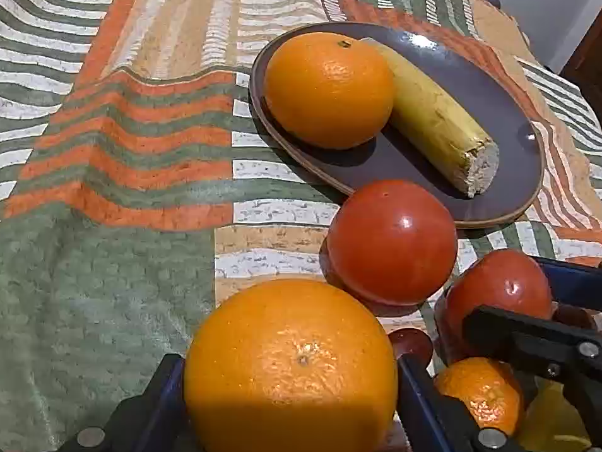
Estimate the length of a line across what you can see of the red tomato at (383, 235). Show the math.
Real size ≈ 4.7 cm
Edge pixels: (347, 199), (437, 288)
Size in pixels = √((437 - 347)² + (288 - 199)²) = 127 px
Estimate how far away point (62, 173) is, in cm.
15.0
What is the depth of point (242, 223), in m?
0.164
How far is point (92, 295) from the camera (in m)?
0.130
